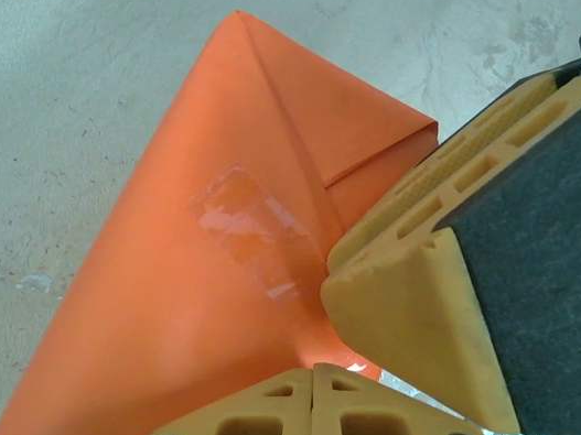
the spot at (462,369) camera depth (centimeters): 6.2
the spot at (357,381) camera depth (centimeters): 8.1
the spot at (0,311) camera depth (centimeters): 20.4
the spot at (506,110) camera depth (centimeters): 9.1
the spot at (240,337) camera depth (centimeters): 9.1
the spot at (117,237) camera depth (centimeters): 8.9
